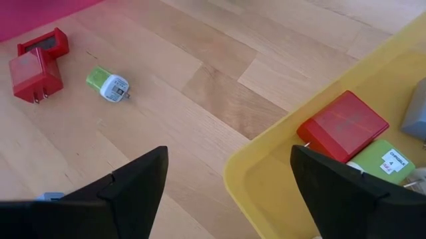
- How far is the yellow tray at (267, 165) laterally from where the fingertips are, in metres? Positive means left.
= -0.042
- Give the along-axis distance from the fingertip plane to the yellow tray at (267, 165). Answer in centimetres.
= 8.4
